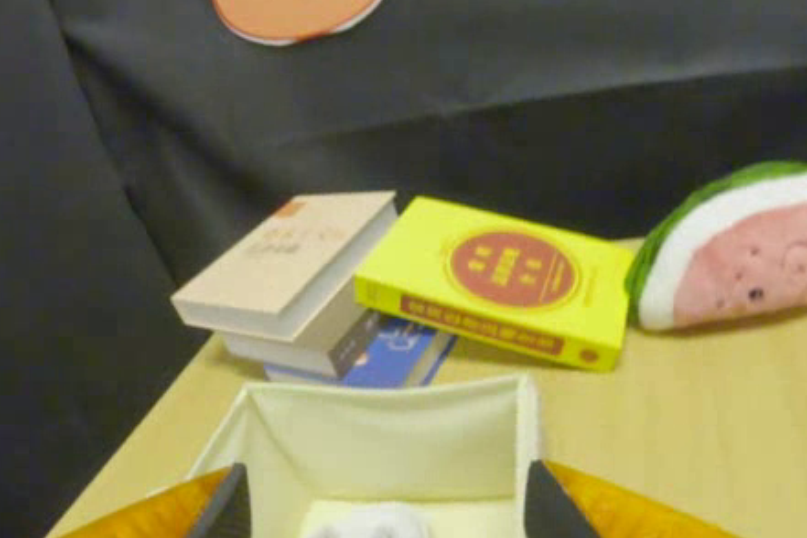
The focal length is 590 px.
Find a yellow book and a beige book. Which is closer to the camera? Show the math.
Yellow book: pixel (500, 279), depth ≈ 56.7 cm
Beige book: pixel (290, 260), depth ≈ 64.4 cm
Comparison: 56.7 < 64.4
Closer to the camera: yellow book
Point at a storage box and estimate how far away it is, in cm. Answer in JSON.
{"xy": [390, 425], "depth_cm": 34.5}
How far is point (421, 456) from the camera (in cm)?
35.6
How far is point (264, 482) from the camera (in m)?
0.36
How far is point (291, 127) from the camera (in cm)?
85.1
